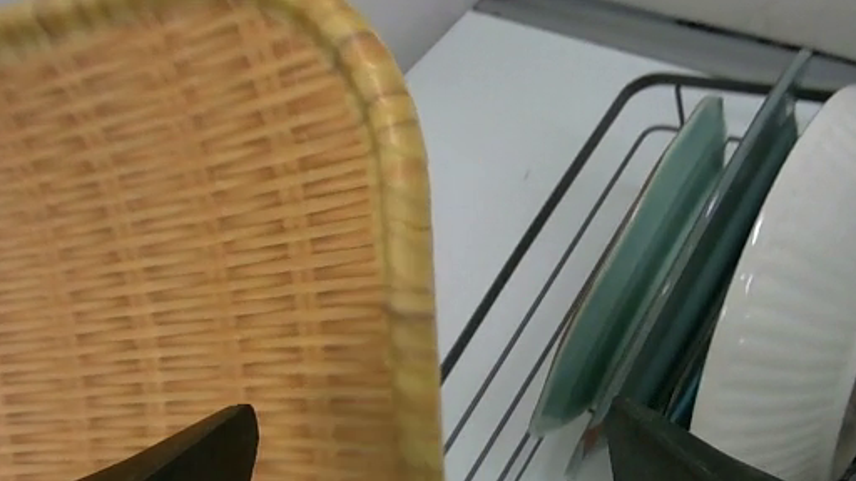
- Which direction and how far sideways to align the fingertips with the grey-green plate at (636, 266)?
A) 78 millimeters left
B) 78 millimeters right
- B)
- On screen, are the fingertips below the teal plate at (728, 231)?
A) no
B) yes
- B)
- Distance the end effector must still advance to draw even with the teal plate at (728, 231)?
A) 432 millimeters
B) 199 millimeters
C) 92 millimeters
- C)
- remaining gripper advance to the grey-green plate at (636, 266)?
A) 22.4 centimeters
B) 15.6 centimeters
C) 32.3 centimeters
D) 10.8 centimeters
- D)
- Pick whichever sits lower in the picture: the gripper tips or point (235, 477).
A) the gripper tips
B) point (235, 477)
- B)
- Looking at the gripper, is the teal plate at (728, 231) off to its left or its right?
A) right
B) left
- A)
